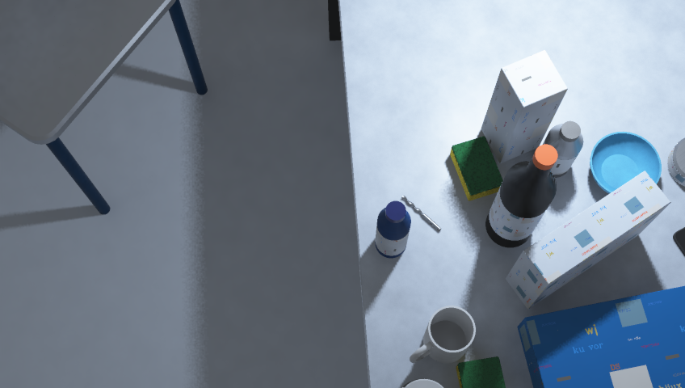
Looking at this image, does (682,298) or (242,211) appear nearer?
(682,298)

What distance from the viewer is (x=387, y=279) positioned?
4.815ft

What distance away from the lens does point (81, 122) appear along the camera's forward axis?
7.408ft

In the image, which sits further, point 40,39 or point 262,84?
point 262,84

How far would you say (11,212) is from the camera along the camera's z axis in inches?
85.79

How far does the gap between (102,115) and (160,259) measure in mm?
404

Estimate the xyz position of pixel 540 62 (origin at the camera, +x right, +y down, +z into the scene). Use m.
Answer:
(0.292, -0.193, 1.352)

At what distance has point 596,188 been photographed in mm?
1518

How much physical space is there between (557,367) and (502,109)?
0.396 m

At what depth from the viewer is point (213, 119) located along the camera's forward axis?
7.411 ft

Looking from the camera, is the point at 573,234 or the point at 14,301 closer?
the point at 573,234

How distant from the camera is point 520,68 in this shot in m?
1.349

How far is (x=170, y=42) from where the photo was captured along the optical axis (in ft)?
7.653

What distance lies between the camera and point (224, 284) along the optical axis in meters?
2.116

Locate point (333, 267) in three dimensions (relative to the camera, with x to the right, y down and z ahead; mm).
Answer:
(-22, 169, 2129)

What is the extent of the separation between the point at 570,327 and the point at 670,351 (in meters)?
0.148

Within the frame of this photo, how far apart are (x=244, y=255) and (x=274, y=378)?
0.294 metres
